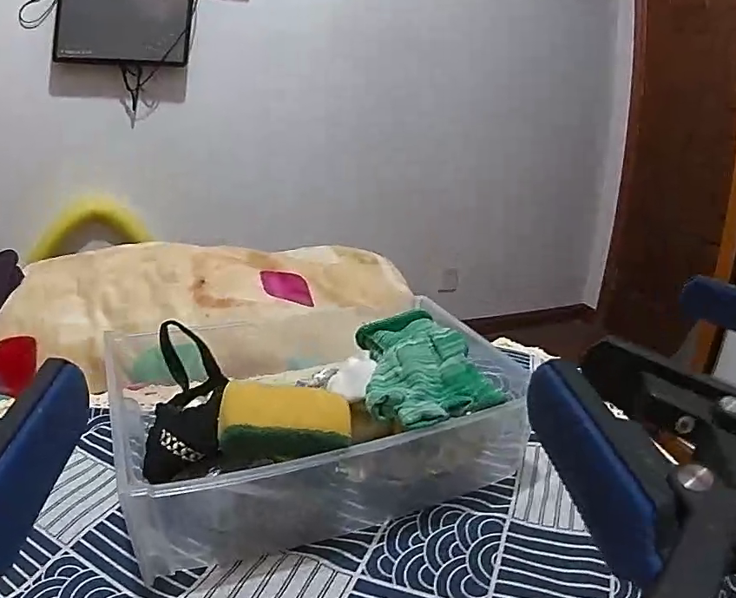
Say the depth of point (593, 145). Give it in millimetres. Estimated at 2207 millimetres.
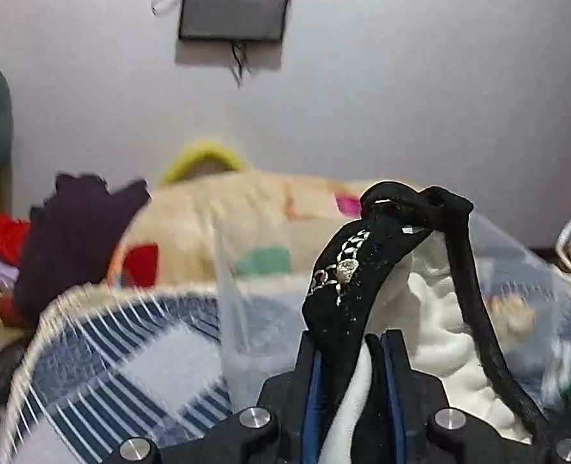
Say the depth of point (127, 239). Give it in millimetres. Estimated at 694 millimetres.
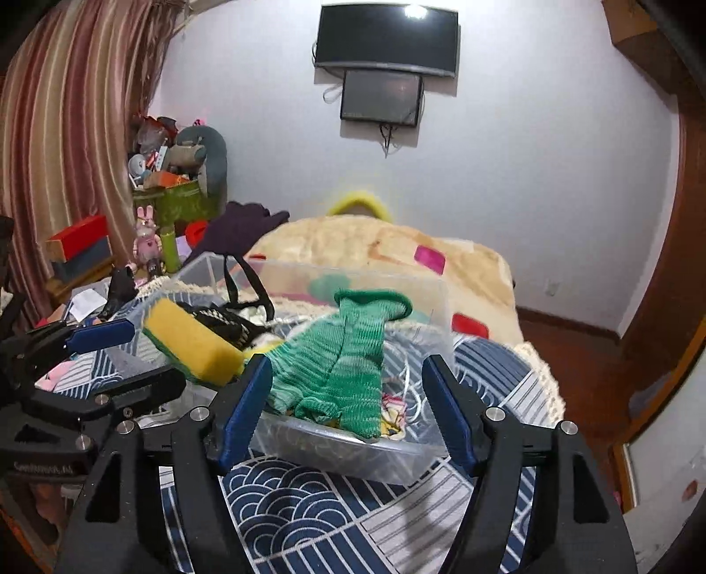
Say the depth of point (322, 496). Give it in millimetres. Estimated at 142 millimetres.
